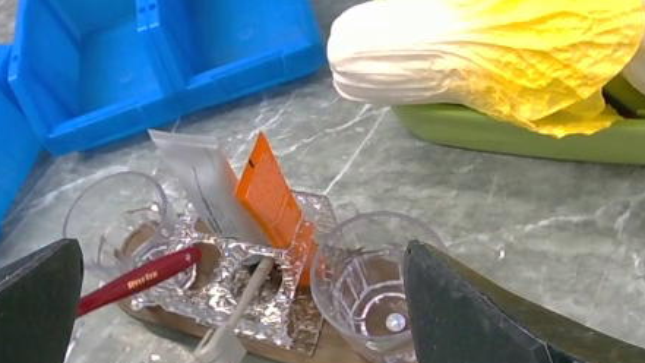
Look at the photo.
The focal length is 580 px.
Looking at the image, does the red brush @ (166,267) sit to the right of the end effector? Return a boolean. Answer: false
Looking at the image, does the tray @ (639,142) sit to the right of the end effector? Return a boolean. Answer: true
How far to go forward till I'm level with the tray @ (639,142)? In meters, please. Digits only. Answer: 0.203
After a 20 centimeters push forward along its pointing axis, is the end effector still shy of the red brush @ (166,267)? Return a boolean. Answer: false
